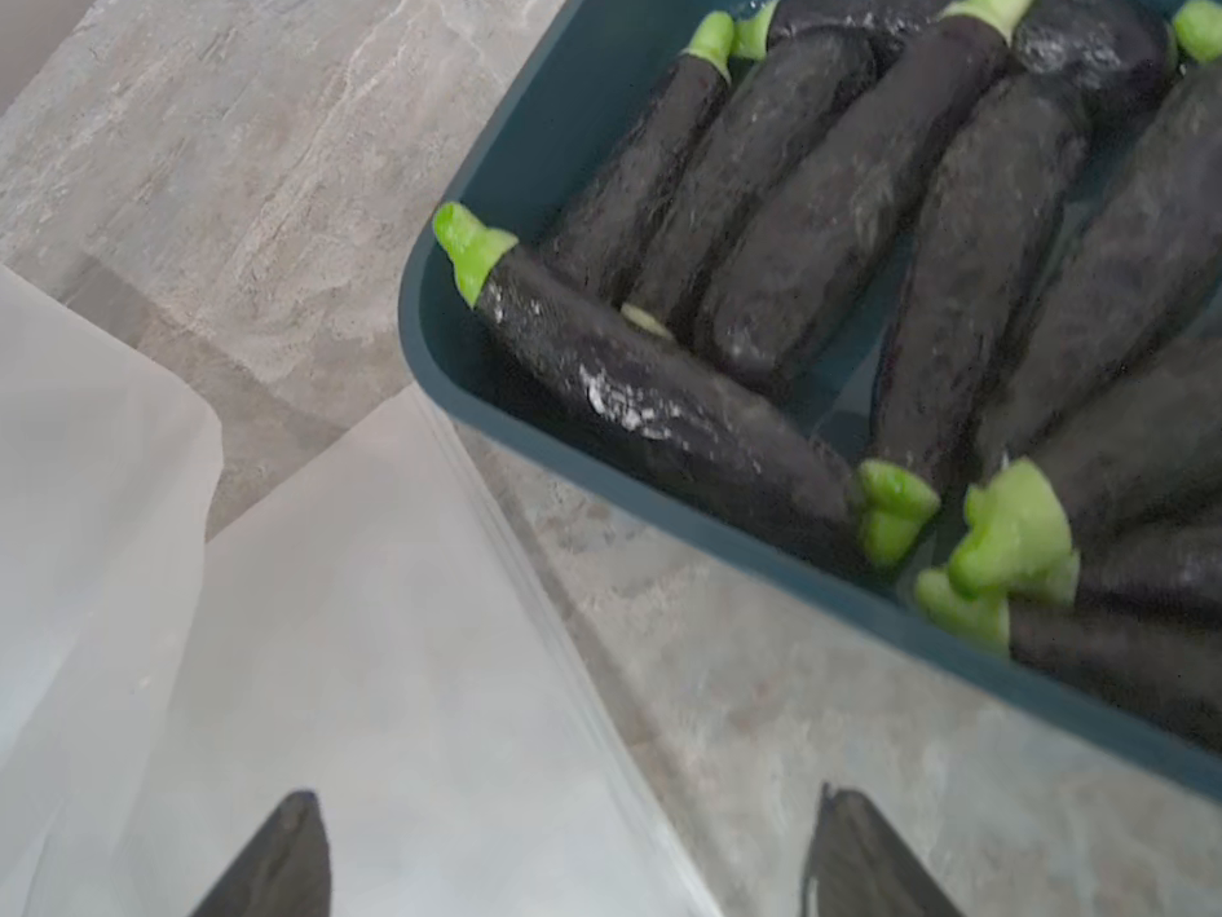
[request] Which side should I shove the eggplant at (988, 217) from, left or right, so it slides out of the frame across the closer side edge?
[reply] left
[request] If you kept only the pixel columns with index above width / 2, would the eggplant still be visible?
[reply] yes
